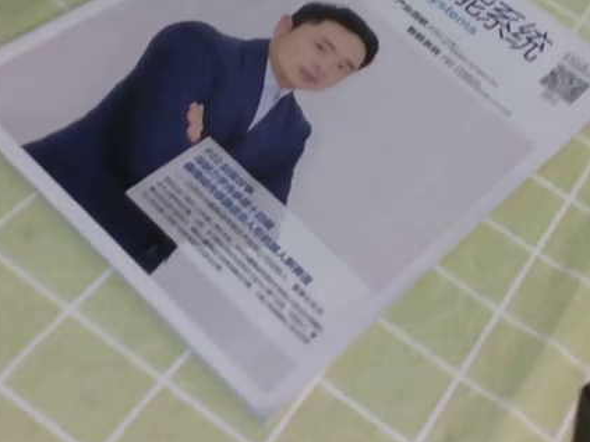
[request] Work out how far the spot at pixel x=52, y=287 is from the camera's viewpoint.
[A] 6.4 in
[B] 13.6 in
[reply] [B]
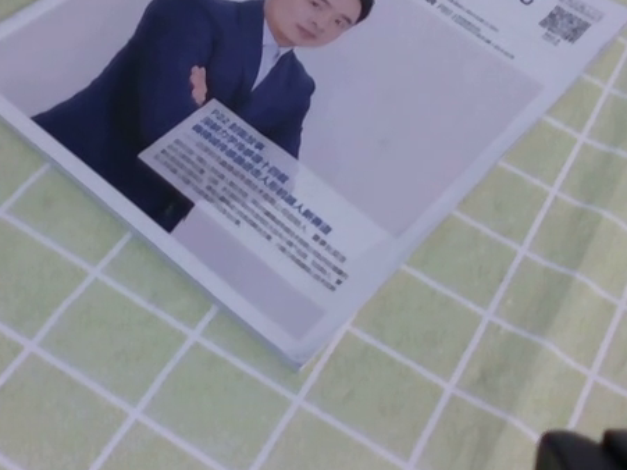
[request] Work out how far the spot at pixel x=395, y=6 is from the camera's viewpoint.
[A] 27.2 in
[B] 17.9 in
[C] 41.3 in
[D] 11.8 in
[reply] [B]
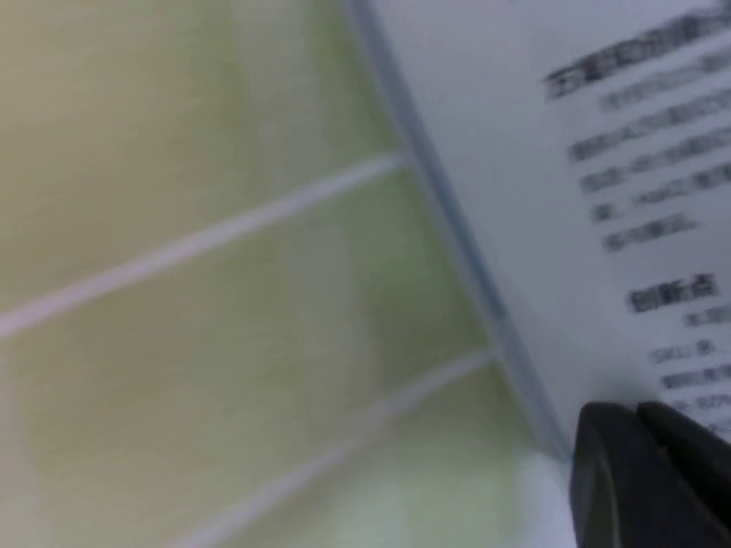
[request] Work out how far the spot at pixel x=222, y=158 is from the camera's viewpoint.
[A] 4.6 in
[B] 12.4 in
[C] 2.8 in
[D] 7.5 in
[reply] [A]
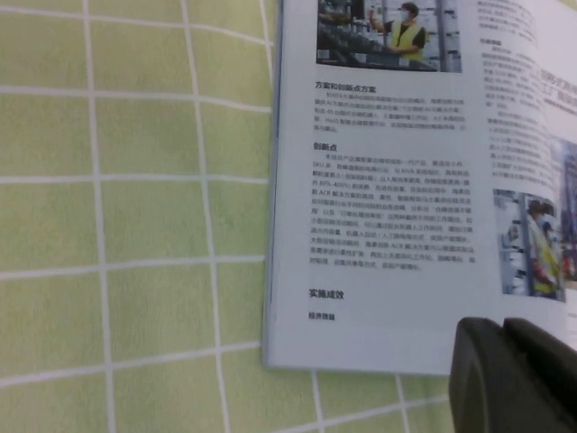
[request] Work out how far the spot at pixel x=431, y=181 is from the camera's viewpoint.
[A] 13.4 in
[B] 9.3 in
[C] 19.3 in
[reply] [A]
